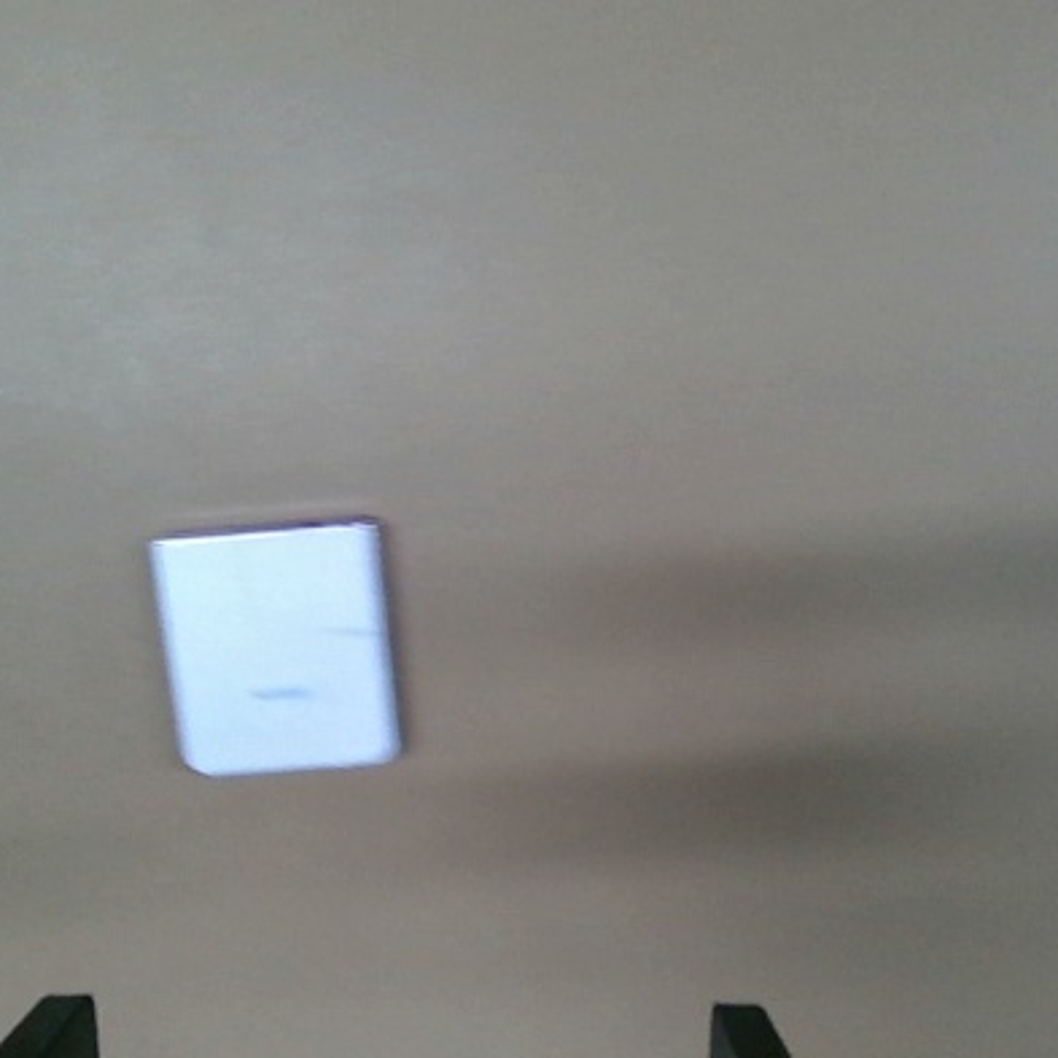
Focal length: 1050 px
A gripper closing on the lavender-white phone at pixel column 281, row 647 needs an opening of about 81 millimeters.
